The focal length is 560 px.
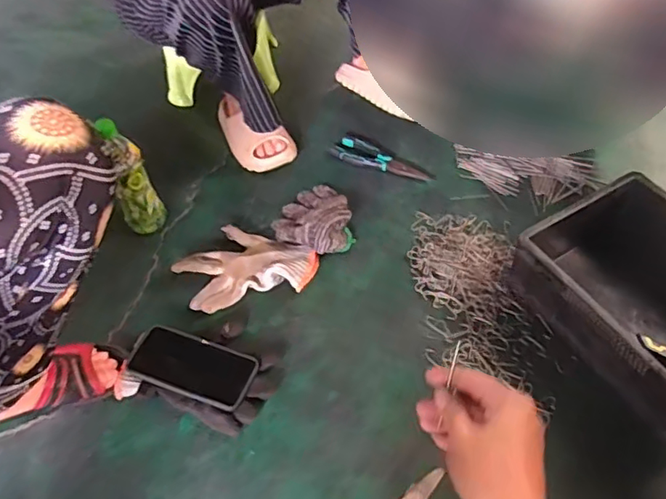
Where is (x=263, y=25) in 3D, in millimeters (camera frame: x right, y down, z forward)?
(-147, -474, 1197)

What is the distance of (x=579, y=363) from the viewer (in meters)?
0.78

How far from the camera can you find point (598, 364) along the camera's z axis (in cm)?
74.6

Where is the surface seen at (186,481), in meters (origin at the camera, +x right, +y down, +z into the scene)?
(-0.186, 0.295, 0.732)

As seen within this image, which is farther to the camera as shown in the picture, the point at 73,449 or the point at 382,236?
the point at 382,236

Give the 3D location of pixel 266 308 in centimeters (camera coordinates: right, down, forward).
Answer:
(-10.3, 9.2, 88.2)

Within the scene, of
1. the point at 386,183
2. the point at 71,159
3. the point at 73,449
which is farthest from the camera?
the point at 386,183

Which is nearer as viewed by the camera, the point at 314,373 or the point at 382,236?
the point at 314,373

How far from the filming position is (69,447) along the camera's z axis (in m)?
0.76

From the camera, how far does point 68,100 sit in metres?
1.19

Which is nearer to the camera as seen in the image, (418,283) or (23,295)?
(23,295)

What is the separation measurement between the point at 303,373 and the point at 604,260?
52.3 cm

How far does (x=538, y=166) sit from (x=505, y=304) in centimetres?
32.1

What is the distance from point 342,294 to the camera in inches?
34.64

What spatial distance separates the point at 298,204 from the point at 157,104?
0.44m

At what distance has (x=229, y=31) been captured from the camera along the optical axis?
2.616ft

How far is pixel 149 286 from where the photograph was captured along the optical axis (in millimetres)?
907

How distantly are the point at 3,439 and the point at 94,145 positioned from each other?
1.494ft

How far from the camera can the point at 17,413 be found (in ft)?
2.49

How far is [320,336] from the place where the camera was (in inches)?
33.10

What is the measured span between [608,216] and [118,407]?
2.613 ft

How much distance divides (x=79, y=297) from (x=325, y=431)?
47.6 centimetres

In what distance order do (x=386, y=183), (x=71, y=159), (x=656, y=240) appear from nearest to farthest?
(x=71, y=159), (x=656, y=240), (x=386, y=183)
